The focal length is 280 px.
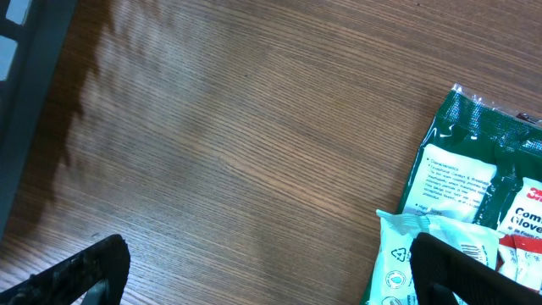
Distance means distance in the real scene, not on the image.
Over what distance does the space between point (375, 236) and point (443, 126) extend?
0.320 feet

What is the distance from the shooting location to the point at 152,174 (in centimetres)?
21.9

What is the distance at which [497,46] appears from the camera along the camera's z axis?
20.5cm

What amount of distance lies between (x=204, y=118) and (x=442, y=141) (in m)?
0.181

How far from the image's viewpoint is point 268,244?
216mm

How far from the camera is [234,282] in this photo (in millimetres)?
218

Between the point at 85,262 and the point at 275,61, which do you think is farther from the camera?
the point at 275,61

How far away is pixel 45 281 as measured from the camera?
60 millimetres

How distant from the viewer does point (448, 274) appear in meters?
0.074

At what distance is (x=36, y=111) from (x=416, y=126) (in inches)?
11.85

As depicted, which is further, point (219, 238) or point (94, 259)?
point (219, 238)

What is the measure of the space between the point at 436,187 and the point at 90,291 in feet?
0.699

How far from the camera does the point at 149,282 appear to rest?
0.725 ft

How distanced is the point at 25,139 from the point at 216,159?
0.157 m

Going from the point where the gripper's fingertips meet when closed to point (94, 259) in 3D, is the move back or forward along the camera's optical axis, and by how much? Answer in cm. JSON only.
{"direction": "back", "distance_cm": 2.4}

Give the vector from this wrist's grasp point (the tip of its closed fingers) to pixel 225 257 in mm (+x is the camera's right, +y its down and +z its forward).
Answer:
(-36, 49, 123)

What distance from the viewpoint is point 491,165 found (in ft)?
0.654

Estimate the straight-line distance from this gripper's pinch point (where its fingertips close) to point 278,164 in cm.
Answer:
12.2

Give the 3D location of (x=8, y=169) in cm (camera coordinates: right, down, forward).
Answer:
(-21.3, 1.3, 22.0)

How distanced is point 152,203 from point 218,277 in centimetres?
7.9

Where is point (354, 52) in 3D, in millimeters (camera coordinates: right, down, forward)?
(63, -78, 210)

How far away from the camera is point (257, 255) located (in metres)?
0.217

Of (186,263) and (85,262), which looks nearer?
(85,262)

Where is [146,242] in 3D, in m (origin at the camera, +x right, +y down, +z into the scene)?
(-0.101, 0.072, 0.220)

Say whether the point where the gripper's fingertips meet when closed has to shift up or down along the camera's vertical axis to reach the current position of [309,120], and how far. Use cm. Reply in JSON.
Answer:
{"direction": "up", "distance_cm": 5.9}
